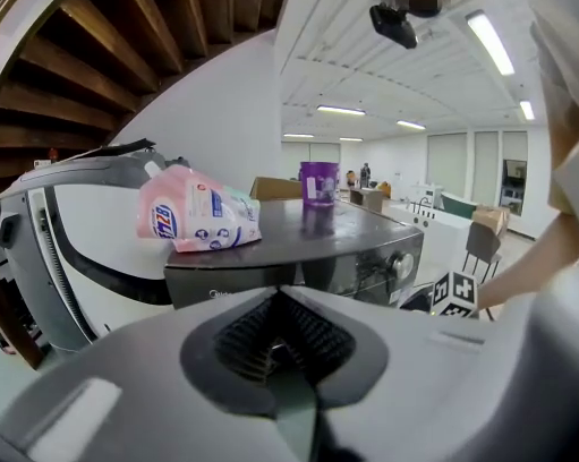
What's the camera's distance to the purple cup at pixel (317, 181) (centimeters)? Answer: 63.4 centimeters
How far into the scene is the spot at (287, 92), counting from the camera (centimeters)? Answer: 272.1 centimeters
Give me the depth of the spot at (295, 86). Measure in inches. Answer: 98.0 inches
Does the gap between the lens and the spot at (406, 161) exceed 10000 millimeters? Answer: no
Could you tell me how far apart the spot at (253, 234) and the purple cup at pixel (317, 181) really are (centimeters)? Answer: 39.7 centimeters
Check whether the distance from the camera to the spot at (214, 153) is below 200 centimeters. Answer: yes
